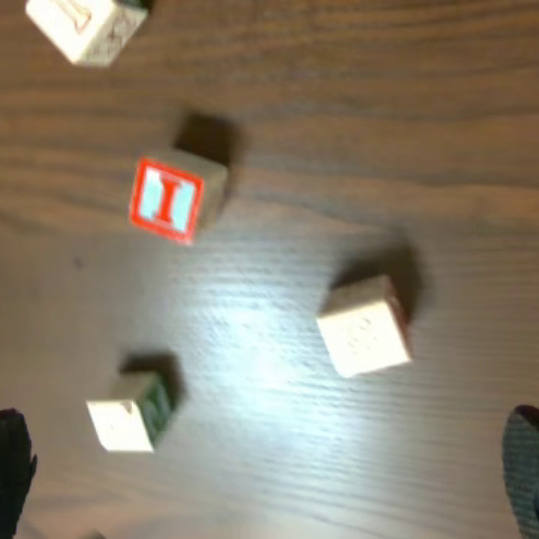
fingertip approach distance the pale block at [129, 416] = 4.8 in
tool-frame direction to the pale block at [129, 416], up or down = down
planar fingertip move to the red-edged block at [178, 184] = left: 1.3 in, up: 0.8 in
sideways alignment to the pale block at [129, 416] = left: 2.7 in
